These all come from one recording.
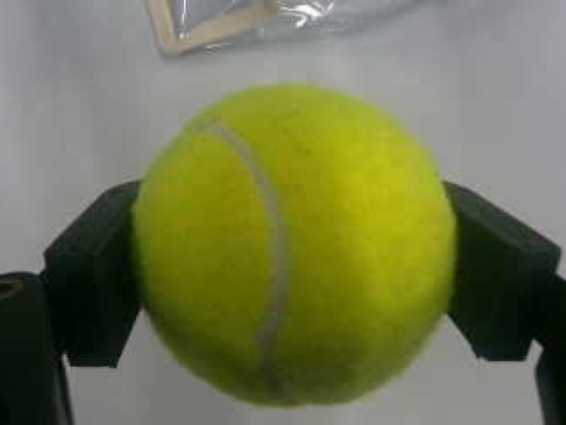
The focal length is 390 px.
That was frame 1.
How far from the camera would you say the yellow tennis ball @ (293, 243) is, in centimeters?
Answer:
6.4
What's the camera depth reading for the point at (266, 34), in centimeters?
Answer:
21.9
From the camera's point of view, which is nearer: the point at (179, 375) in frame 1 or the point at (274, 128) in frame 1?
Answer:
point at (274, 128) in frame 1
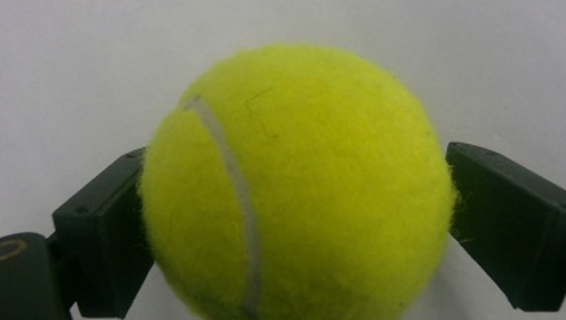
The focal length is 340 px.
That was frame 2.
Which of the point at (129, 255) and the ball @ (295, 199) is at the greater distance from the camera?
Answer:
point at (129, 255)
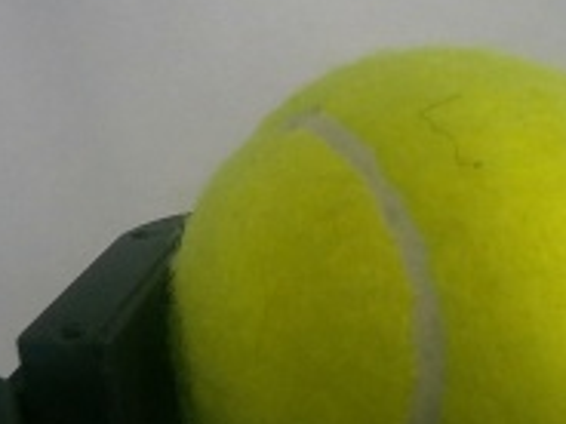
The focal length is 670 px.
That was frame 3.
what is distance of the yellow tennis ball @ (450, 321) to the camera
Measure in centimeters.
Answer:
6.2
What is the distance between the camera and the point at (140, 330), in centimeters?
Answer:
8.1
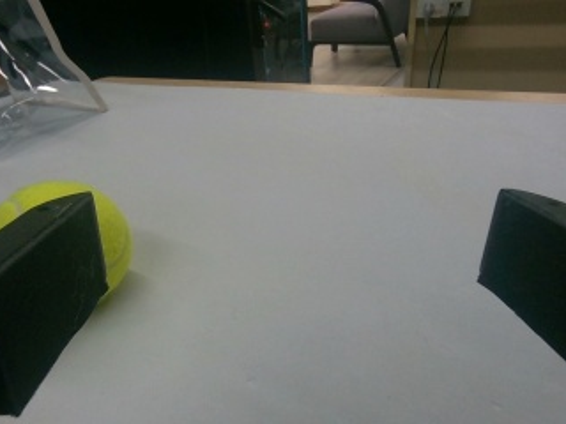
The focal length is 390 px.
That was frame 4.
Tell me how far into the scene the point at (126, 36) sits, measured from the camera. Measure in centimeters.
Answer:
116.2
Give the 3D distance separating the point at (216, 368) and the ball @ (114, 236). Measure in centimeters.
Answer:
7.7
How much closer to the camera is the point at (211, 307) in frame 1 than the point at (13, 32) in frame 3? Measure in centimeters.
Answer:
13.1
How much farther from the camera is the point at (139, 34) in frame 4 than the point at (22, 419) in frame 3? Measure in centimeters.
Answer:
113.4
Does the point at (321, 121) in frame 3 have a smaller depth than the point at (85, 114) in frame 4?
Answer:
Yep.
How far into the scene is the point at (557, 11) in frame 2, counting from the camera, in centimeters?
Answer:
12.3
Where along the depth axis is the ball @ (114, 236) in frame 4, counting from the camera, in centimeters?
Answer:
17.7
